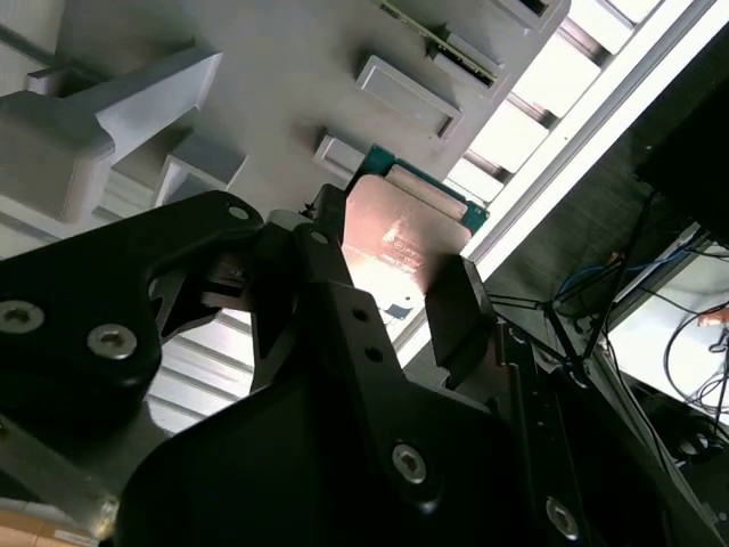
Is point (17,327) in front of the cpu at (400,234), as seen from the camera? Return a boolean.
true
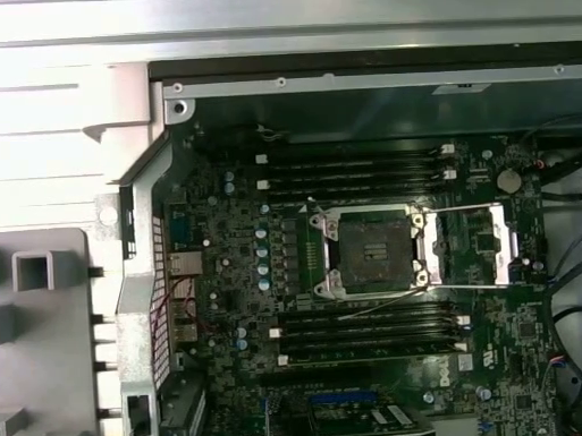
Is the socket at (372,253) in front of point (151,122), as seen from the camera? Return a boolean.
false
